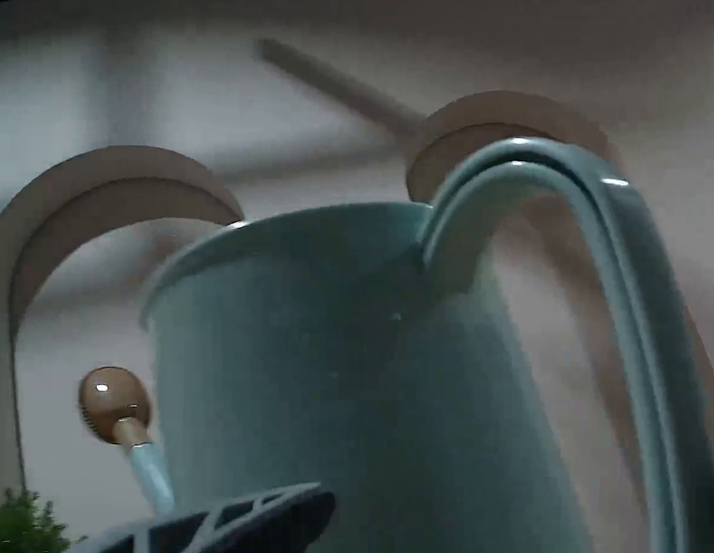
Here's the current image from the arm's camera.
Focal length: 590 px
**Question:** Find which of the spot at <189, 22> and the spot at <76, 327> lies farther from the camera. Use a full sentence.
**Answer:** Measured from the camera, the farther of the spot at <189, 22> and the spot at <76, 327> is the spot at <189, 22>.

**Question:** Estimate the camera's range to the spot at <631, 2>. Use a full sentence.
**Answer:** In camera coordinates, the spot at <631, 2> has a depth of 2.35 m.

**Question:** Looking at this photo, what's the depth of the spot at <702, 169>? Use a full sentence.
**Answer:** Measured from the camera, the spot at <702, 169> is 1.98 m away.

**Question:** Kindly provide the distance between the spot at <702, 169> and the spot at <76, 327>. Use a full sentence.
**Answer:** A string stretched from the spot at <702, 169> to the spot at <76, 327> would measure 2.21 m.

